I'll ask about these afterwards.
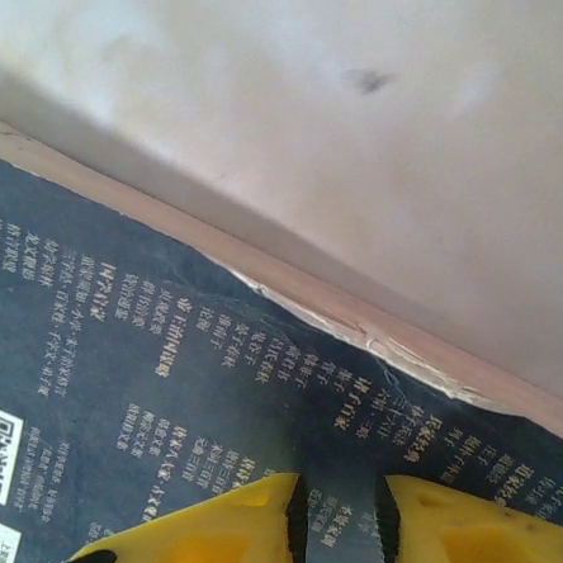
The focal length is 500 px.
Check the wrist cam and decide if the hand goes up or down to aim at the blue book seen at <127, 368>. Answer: up
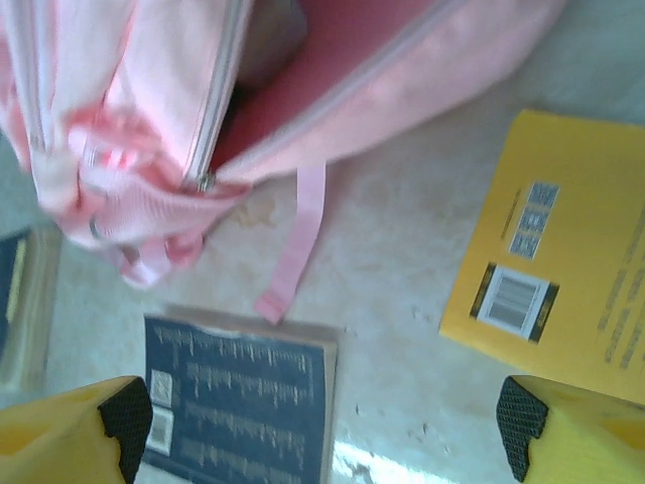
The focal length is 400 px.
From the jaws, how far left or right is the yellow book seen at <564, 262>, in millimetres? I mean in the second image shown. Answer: 133mm right
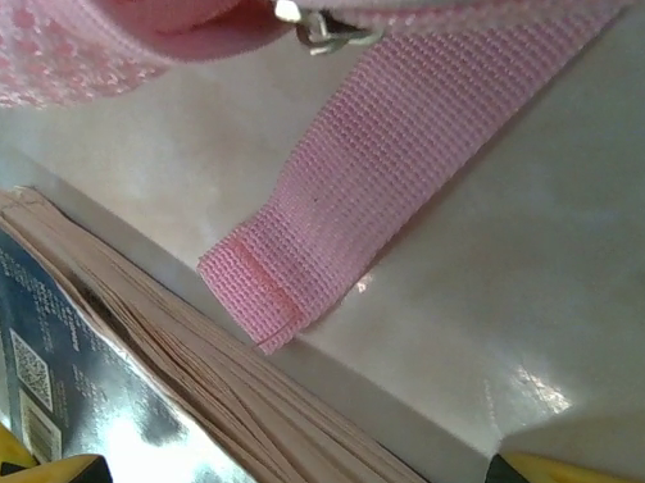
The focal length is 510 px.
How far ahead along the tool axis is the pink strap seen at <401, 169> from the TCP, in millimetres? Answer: roughly 20mm
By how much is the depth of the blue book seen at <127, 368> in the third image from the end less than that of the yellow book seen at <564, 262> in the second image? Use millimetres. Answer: 122mm
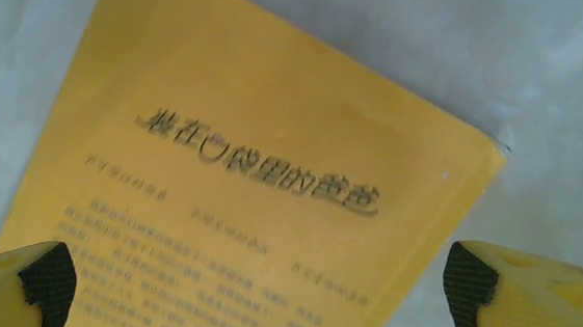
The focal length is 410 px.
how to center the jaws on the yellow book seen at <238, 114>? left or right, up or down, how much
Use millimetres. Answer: 7mm left; 11mm up
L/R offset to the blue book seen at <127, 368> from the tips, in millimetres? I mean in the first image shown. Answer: 41mm left
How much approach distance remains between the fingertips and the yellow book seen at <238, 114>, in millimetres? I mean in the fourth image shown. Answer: roughly 54mm
